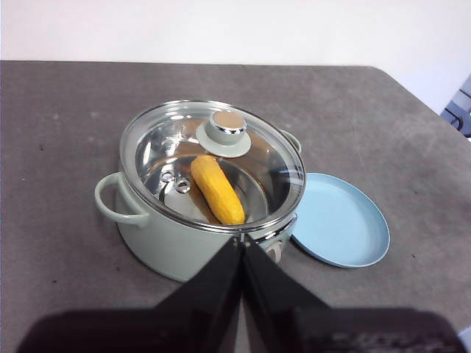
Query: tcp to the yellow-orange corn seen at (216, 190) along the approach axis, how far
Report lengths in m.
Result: About 0.305 m
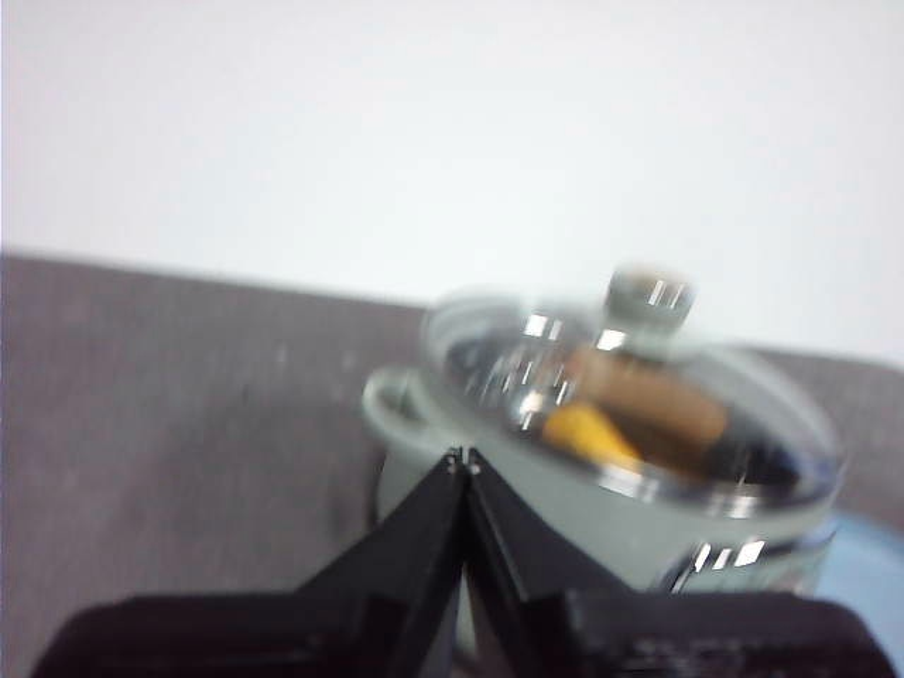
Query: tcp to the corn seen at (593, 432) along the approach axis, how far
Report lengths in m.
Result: About 0.234 m
